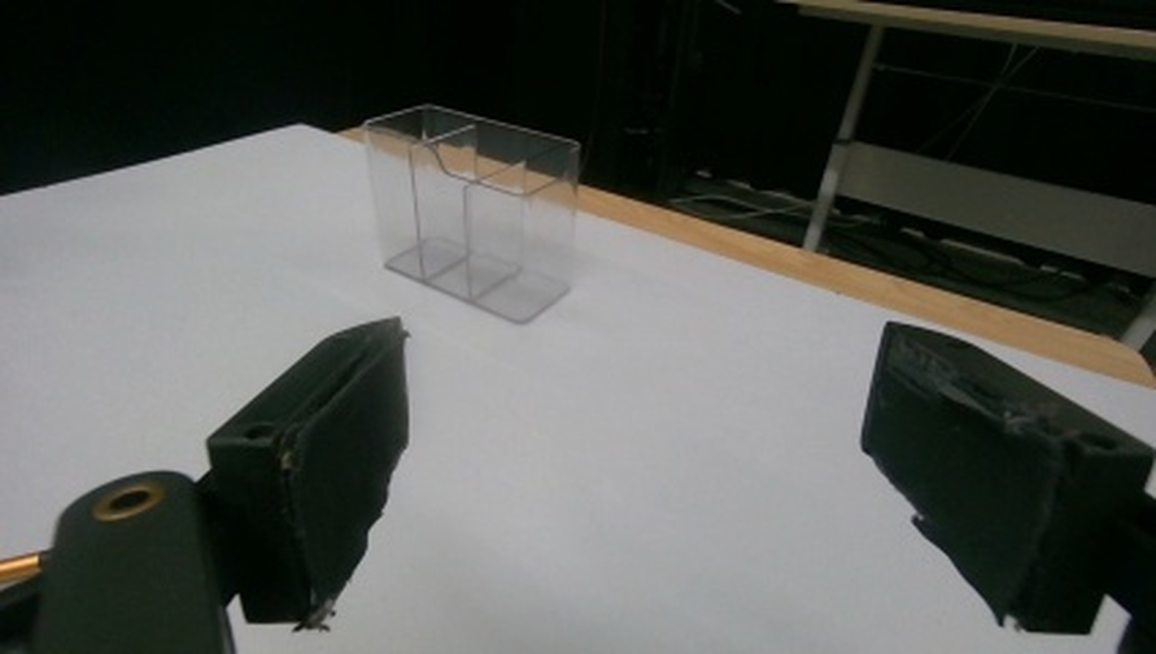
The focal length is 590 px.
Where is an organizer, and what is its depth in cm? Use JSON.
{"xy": [478, 208], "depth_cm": 34.1}
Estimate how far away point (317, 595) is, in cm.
6.9
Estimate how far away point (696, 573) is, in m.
0.236
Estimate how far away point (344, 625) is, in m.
0.211
